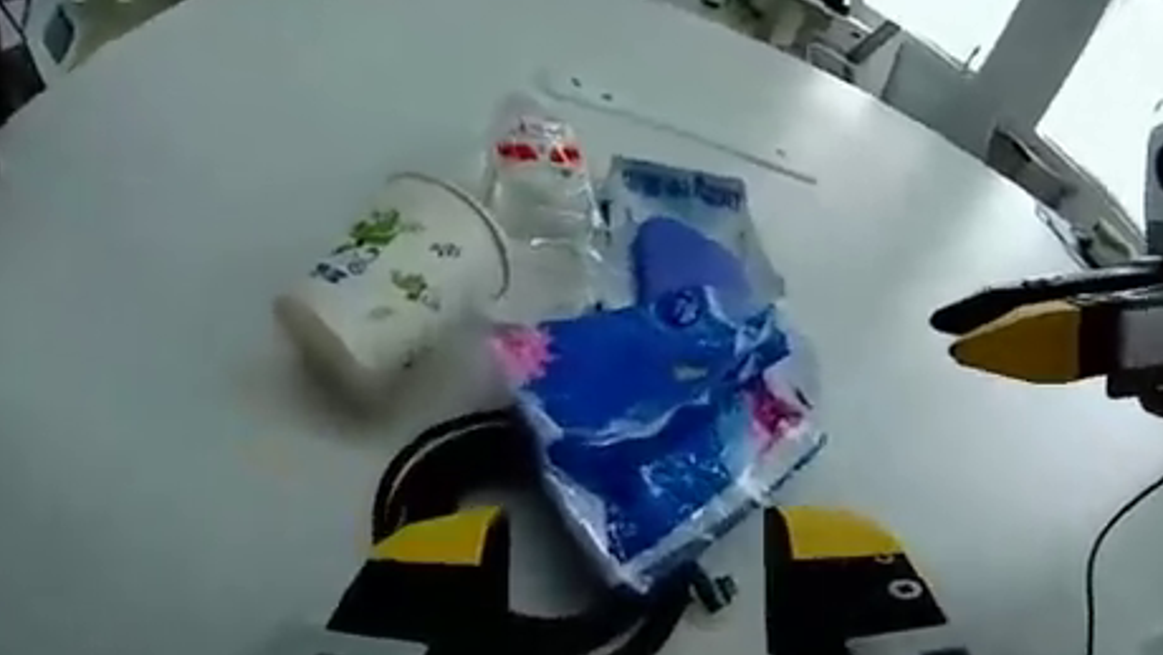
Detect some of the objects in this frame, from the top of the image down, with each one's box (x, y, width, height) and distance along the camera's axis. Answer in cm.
1. office chair: [807, 20, 96, 63]; 266.4 cm
2. white plastic strip: [539, 76, 278, 109]; 47.8 cm
3. clear plastic bottle: [485, 94, 117, 227]; 25.8 cm
4. blue plastic packet: [599, 157, 185, 157]; 34.2 cm
5. paper cup: [276, 172, 232, 228]; 18.6 cm
6. blue plastic packet: [493, 288, 331, 304]; 18.4 cm

